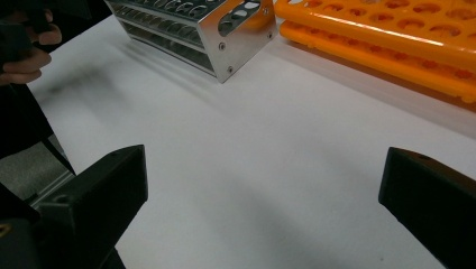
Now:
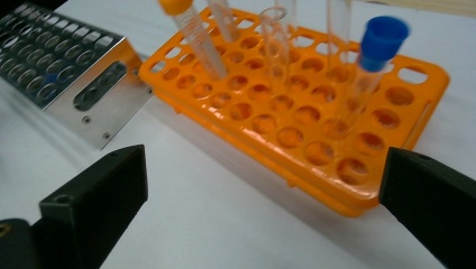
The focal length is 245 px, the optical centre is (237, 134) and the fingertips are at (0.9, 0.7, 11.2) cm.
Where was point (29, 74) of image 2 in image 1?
[175, 2]
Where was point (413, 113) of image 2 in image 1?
out of view
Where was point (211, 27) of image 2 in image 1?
out of view
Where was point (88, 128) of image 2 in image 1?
[220, 55]
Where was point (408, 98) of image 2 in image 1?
out of view
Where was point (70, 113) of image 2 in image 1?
[213, 34]
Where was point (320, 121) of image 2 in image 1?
out of view
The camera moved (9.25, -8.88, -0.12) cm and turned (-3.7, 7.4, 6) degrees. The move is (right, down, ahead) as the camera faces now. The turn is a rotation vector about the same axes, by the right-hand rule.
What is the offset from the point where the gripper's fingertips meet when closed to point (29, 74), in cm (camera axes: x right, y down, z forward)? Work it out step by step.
Match in image 1: (175, 2)
Lens distortion: small
Corrected for the turn = (175, 2) rotated by (3.7, -7.4, -6) degrees = (121, -16)
Disparity in x = 121 - 29 = 92 px
Pixels from centre = 121 - 237 = -116 px
Depth = (focal length × move right - pixels from centre × move ahead) / disparity = (245 × 9.25 - (-116) × (-0.12)) / 92 = (2266.25 - 13.92) / 92 = 2252.33 / 92 = 24.5 cm
Right of the camera ≈ -21.0 cm
Down from the camera ≈ -6.1 cm
From the fingertips = (right, down, depth) - fingertips = (-21.0, -6.1, 24.5) - (0.9, 0.7, 11.2) = (-21.9, -6.8, 13.3) cm
Between the fingers? no
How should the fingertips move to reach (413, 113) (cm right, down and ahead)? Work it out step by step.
Match in image 1: out of view, so can't triangulate
Depth ≈ 15.9 cm
Right of the camera = (x - centre x) × depth / focal length = (413 - 237) × 15.9 / 245 = 11.4 cm
Down from the camera = (y - centre y) × depth / focal length = (113 - 134) × 15.9 / 245 = -1.4 cm
From the fingertips = (right, down, depth) - fingertips = (11.4, -1.4, 15.9) - (0.9, 0.7, 11.2) = (10.5, -2.1, 4.7) cm
Between the fingers? no
